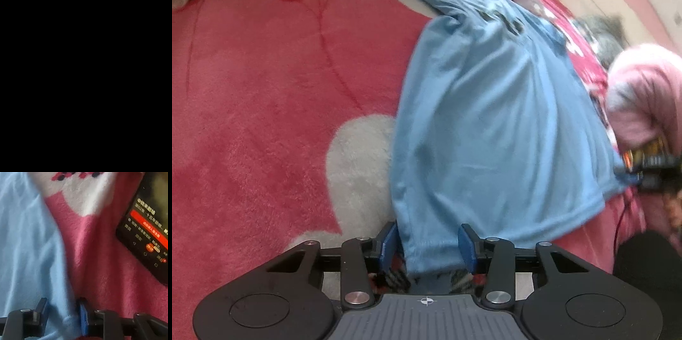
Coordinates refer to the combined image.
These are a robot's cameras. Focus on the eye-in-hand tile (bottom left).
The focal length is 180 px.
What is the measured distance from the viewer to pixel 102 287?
0.551 feet

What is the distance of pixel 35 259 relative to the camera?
0.182 m

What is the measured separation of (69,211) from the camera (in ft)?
0.661

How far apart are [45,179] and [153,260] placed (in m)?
0.171

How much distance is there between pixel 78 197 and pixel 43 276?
98mm

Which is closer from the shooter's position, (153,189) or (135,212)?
(153,189)

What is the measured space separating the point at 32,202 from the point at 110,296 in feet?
0.462

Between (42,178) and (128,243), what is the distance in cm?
14.8

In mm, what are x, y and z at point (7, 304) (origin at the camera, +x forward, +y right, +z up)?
(176, -80, -52)

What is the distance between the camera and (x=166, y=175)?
11.7 cm

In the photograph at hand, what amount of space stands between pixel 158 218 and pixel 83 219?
81 mm

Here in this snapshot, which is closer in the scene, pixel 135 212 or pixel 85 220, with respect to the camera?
pixel 135 212

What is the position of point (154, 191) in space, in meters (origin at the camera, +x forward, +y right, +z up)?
(0.131, 0.057, 0.050)

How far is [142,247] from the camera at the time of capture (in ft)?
0.532

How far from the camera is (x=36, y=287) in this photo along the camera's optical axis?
0.571ft

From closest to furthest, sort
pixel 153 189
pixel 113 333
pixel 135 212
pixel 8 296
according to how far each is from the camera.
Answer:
1. pixel 113 333
2. pixel 153 189
3. pixel 135 212
4. pixel 8 296

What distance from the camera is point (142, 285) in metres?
0.162

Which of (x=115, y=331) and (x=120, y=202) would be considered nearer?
(x=115, y=331)

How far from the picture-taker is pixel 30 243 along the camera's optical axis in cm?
19.1

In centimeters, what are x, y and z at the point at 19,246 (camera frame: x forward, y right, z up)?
(19.5, -7.2, 1.1)

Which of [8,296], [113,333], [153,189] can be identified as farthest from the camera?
[8,296]

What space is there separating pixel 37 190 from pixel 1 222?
0.206 feet

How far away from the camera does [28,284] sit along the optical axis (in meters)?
0.177
